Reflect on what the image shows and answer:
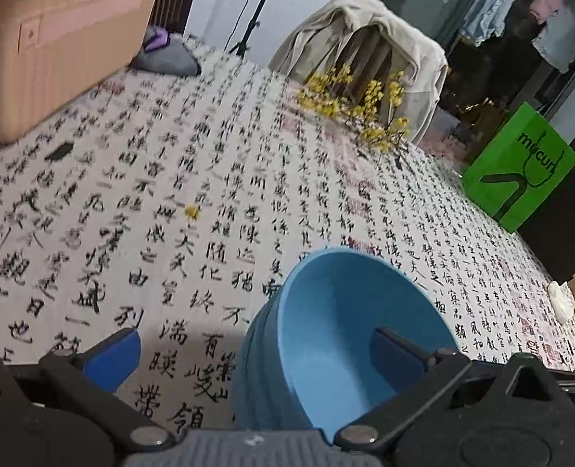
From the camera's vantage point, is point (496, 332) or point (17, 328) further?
point (496, 332)

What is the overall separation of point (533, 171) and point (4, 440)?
3.090 ft

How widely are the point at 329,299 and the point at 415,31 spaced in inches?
53.77

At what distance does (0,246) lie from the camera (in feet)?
0.73

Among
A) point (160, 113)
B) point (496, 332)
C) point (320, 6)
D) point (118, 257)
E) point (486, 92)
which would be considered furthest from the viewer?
point (486, 92)

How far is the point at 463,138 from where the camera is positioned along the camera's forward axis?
3850 millimetres

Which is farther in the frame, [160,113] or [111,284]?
[160,113]

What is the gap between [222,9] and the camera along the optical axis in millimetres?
1617

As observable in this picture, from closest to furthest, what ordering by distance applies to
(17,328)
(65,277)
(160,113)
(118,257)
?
(17,328) → (65,277) → (118,257) → (160,113)

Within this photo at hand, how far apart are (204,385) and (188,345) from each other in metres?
0.03

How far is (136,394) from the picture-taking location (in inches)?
8.33

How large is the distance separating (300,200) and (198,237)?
0.16 meters

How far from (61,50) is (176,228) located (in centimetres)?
22.4

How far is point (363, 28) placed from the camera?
1.21 meters

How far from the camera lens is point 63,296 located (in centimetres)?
22.8

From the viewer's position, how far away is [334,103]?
0.60 m

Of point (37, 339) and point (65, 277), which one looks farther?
point (65, 277)

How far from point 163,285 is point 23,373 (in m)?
0.20

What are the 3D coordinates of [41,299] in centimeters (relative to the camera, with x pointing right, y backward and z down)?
(-18.0, -21.6, 4.8)

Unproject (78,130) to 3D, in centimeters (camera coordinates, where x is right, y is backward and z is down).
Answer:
(-23.4, -34.7, -11.9)

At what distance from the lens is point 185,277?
29.4cm

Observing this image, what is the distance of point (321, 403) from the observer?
0.723 ft

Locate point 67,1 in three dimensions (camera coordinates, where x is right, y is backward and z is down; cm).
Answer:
(-19.6, -23.5, -21.8)
